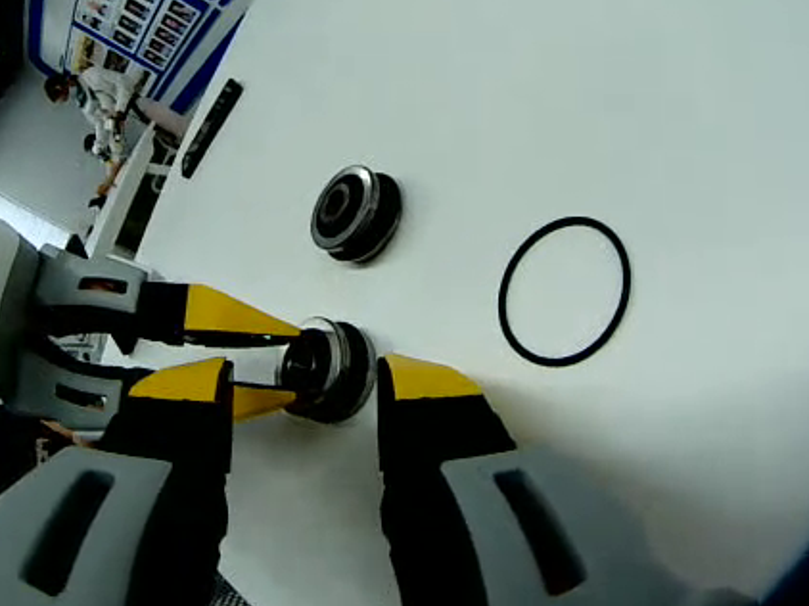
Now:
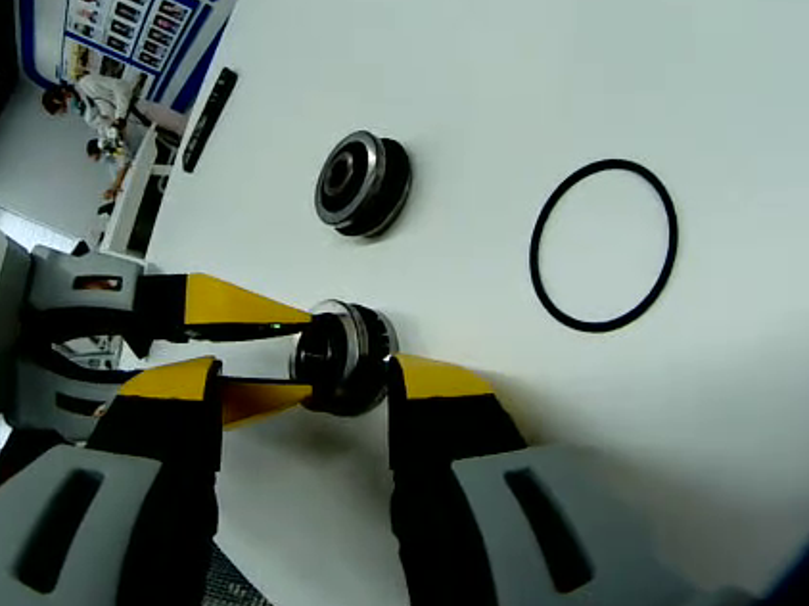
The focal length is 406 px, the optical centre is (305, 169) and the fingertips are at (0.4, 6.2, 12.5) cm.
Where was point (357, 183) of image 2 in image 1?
[351, 213]
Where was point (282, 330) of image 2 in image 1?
[272, 341]
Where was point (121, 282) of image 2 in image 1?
[126, 286]
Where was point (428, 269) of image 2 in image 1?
[409, 297]
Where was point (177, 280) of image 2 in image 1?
[179, 289]
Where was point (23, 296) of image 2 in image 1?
[30, 291]
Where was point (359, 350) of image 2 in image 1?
[341, 364]
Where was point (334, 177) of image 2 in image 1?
[330, 205]
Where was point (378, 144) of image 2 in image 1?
[373, 179]
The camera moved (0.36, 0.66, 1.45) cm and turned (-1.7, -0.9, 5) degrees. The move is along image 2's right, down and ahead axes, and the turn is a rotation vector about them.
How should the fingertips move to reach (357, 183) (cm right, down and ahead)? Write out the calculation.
Same point in image 1: (351, 213)
Lens distortion: too large to triangulate
Estimated depth ≈ 15.6 cm
Right of the camera = (x − centre x) × depth ÷ focal length = (357 − 305) × 15.6 ÷ 406 = 2.0 cm
Down from the camera = (y − centre y) × depth ÷ focal length = (183 − 169) × 15.6 ÷ 406 = 0.5 cm
From the fingertips = (right, down, depth) − fingertips = (2.0, 0.5, 15.6) − (0.4, 6.2, 12.5) = (1.6, -5.7, 3.1) cm
Would closing now pinch that exact spot? no
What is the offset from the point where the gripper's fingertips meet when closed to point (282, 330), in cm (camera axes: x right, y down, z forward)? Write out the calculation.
Same point in image 1: (272, 341)
Lens distortion: small
Without the rotation = (272, 341) rotated by (1.7, 0.9, -5) degrees = (293, 329)
Shift in x = 293 − 282 = 11 px
Pixels from centre = 293 − 305 = -12 px
Depth = (focal length × move right − pixels from centre × move ahead) ÷ shift = (406 × 0.36 − (-12) × 1.45) ÷ 11 = (146.16 − (-17.4)) ÷ 11 = 163.56 ÷ 11 = 14.9 cm
Right of the camera ≈ -0.9 cm
Down from the camera ≈ 6.2 cm
From the fingertips = (right, down, depth) − fingertips = (-0.9, 6.2, 14.9) − (0.4, 6.2, 12.5) = (-1.3, 0.0, 2.4) cm
Would closing now pinch that exact spot? no
